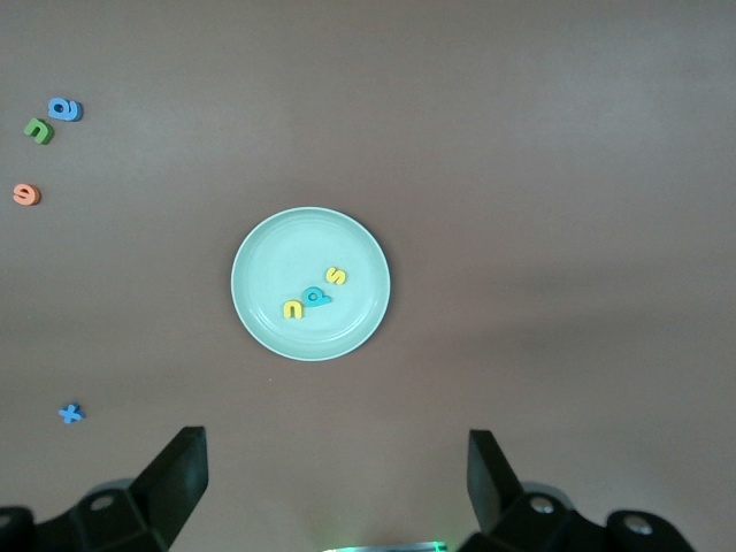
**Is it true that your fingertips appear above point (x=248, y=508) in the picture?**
Yes.

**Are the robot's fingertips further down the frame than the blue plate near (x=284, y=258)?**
Yes.

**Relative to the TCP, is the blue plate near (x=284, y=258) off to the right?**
No.

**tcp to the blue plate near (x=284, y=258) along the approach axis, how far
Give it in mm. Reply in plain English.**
The fingertips would come level with the blue plate near (x=284, y=258) after a forward move of 416 millimeters.

